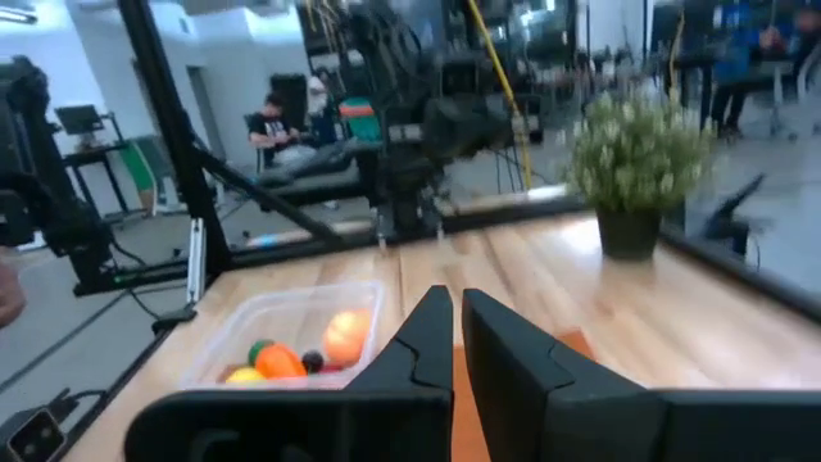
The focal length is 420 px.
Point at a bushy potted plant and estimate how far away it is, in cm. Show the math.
Pixel: (639, 146)
Endpoints: (597, 215), (673, 97)
Size in pixels = sqrt((673 - 597)^2 + (215 - 97)^2) = 140 px
Real size: about 16.5 cm
Depth = focal length * real size / size in pixels = 420 * 16.5 / 140 = 49.5 cm
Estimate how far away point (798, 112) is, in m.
4.197
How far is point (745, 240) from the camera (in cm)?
97.6
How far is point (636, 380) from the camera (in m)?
0.366
